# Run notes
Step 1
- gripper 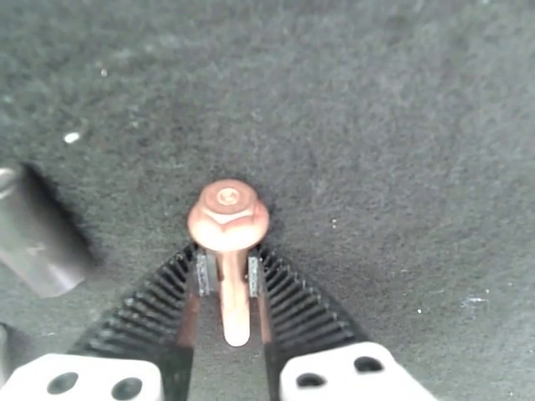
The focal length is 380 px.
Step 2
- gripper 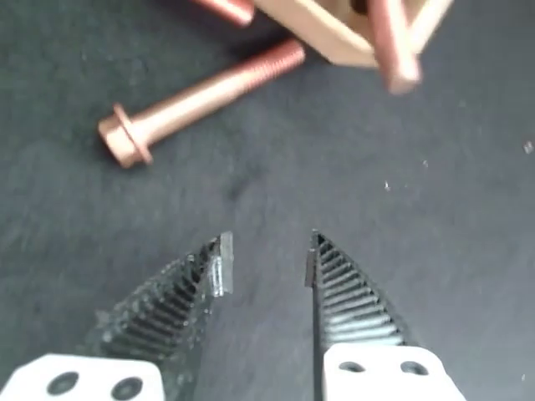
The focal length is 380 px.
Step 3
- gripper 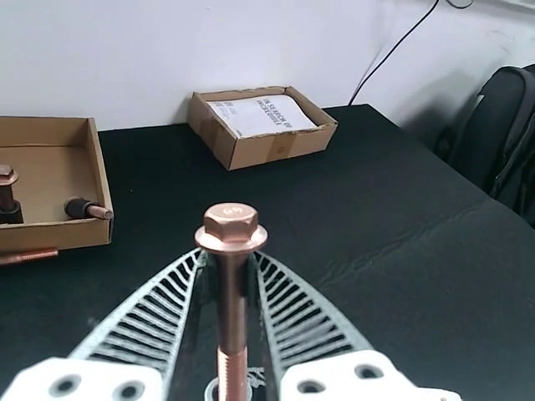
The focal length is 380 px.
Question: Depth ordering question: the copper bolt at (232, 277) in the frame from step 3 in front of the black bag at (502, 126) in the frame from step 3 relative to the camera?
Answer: yes

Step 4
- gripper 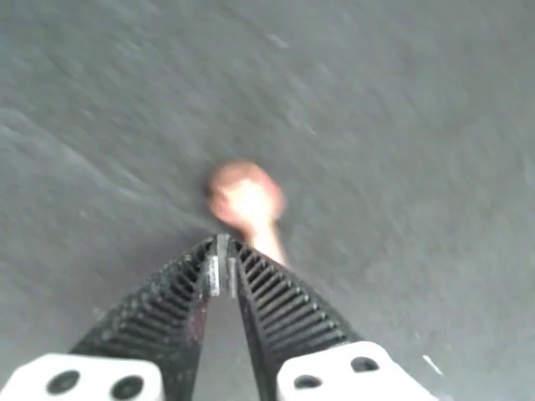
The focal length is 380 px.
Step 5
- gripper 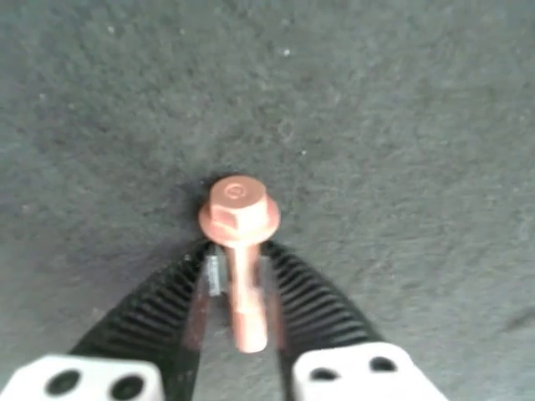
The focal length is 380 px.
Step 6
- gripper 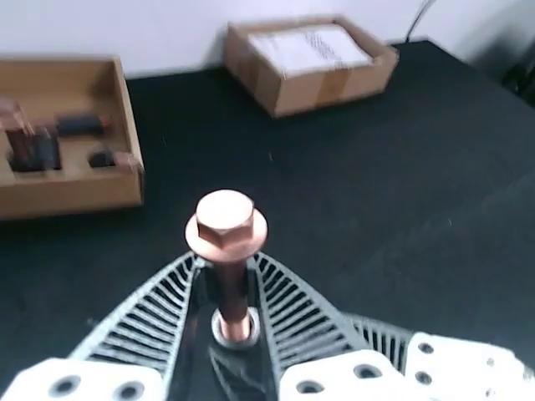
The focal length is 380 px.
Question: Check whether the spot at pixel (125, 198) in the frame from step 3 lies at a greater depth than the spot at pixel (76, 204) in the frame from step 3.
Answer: yes

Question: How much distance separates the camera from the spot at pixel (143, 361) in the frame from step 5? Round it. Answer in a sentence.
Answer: The depth is 8 cm.

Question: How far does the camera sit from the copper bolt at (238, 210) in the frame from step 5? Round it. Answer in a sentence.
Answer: It's roughly 10 cm from the lens.

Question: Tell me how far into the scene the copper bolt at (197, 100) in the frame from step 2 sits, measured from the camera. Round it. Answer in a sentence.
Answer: The copper bolt at (197, 100) in the frame from step 2 sits about 14 cm away.

